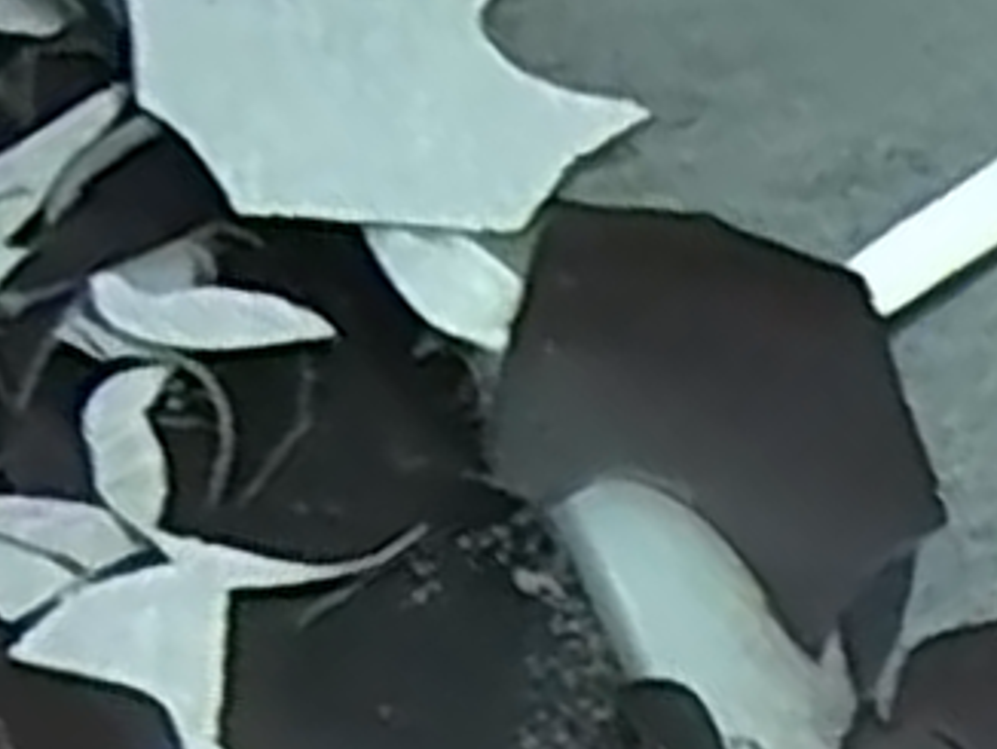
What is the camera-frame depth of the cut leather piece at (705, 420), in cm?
53.2
